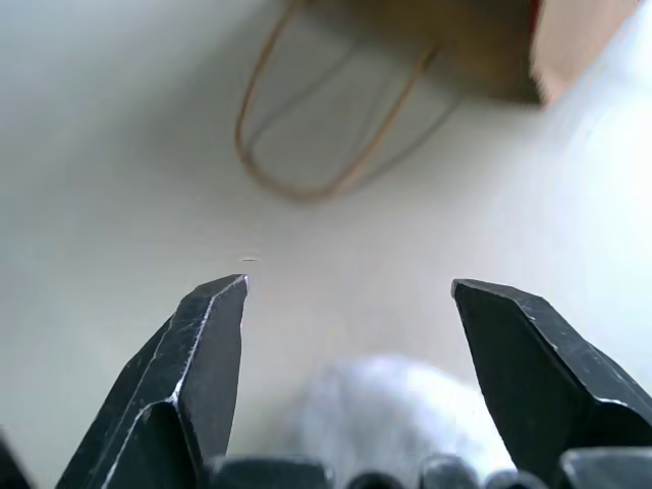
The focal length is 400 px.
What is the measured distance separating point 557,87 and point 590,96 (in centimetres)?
1.7

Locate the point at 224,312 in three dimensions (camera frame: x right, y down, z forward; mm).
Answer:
(-20, 14, 82)

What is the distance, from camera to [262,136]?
0.728 ft

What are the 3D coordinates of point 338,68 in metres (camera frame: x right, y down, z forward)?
(0.010, -0.102, 0.232)

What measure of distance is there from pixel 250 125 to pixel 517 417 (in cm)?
19.7

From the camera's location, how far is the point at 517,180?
0.608 ft

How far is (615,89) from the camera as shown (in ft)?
0.657

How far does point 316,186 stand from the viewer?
0.202 metres

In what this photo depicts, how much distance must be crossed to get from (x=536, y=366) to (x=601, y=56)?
0.215 metres

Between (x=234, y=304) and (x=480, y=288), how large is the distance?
0.056m

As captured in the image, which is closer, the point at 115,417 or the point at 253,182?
the point at 115,417

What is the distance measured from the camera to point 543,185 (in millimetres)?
183

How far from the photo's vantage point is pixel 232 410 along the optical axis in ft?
0.258

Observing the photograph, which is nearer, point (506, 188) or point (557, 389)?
point (557, 389)

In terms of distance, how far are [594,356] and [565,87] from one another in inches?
7.45

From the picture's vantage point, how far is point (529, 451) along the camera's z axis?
0.071 m

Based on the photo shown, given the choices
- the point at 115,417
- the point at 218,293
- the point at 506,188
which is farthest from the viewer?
the point at 506,188

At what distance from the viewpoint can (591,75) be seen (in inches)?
8.07

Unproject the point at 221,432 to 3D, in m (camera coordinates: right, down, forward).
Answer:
(-0.018, 0.034, 0.071)

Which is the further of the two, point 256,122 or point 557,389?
point 256,122

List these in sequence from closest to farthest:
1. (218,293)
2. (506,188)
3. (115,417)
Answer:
(115,417)
(218,293)
(506,188)

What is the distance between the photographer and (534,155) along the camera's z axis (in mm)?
191

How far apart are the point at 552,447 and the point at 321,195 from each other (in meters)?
0.151
